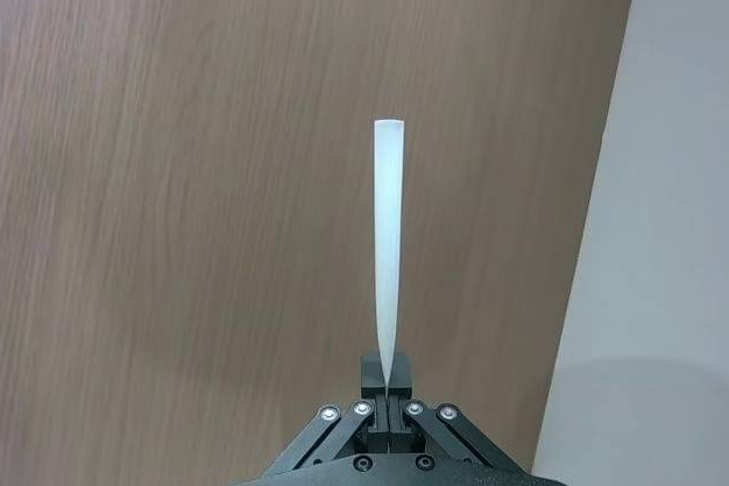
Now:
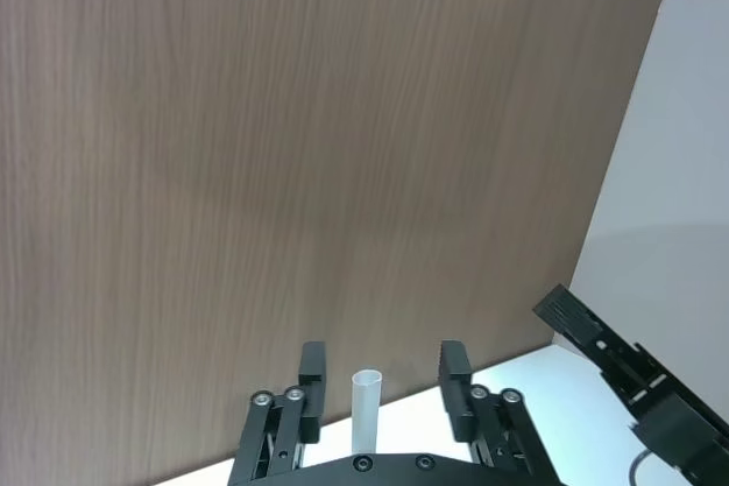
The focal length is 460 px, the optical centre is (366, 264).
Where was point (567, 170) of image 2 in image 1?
[529, 310]
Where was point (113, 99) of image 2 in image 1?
[112, 303]
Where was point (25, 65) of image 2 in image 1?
[41, 286]
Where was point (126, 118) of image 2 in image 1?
[122, 317]
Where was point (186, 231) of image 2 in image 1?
[169, 408]
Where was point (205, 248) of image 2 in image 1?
[185, 422]
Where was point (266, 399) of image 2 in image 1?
on the gripper
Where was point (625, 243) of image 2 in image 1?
[591, 375]
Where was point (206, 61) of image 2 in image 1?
[196, 262]
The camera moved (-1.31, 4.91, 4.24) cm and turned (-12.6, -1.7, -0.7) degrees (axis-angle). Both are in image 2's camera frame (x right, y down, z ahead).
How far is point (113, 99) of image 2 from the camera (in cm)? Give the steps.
In image 1: (112, 303)
Lens distortion: small
With the camera's turn undone = (112, 303) rotated by (12.6, 1.7, 0.7) degrees = (128, 199)
Disparity in y = 199 - 99 = 100 px
Pixels from centre = 199 - 264 = -65 px
Depth = (focal length * move down - pixels from centre * move ahead) / disparity = (460 * 4.91 - (-65) * 4.24) / 100 = (2258.6 - (-275.6)) / 100 = 2534.2 / 100 = 25.3 cm
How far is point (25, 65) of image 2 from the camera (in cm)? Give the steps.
In image 1: (41, 286)
Lens distortion: small
With the camera's turn undone = (41, 286) rotated by (12.6, 1.7, 0.7) degrees = (57, 181)
Disparity in y = 181 - 65 = 116 px
Pixels from centre = 181 - 264 = -83 px
Depth = (focal length * move down - pixels from centre * move ahead) / disparity = (460 * 4.91 - (-83) * 4.24) / 116 = (2258.6 - (-351.92)) / 116 = 2610.52 / 116 = 22.5 cm
